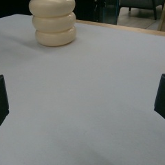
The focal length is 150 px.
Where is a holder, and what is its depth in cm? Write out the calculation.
Position in the image: (52, 21)
Endpoints: (32, 23), (74, 23)
Size in the image = 74 - 32 = 42 px
Physical size ~ 9.5 cm
Depth = focal length * physical size / size in the image = 150 * 9.5 / 42 = 33.9 cm
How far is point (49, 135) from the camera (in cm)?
15.9
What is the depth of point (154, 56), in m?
0.283
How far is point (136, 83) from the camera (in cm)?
22.1
